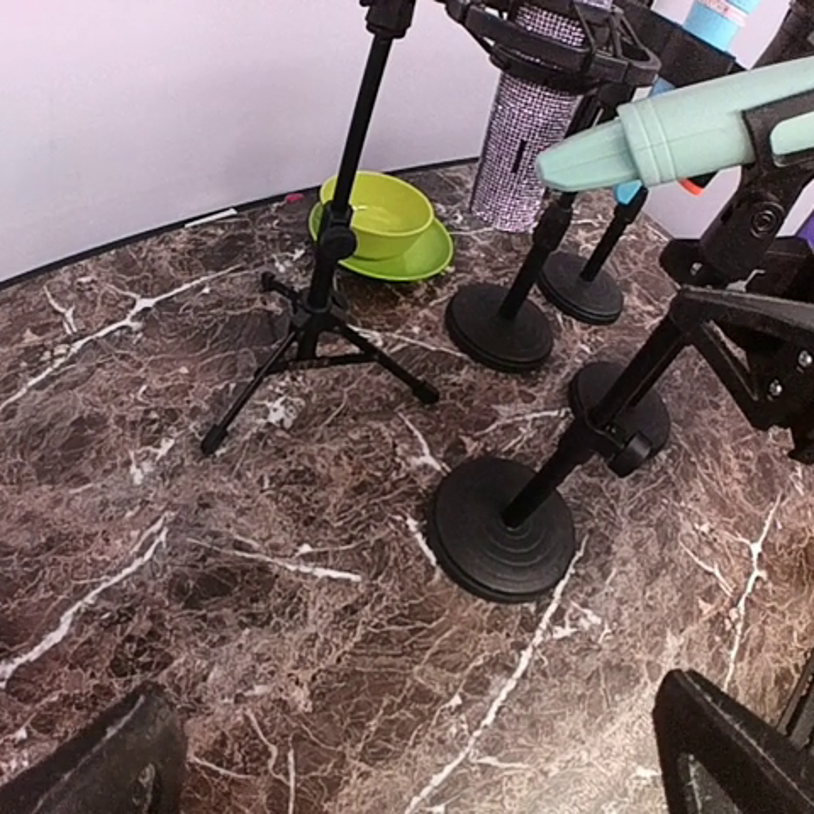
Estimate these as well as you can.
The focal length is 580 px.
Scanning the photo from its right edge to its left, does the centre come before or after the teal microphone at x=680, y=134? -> after
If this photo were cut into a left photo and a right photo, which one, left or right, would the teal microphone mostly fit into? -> right
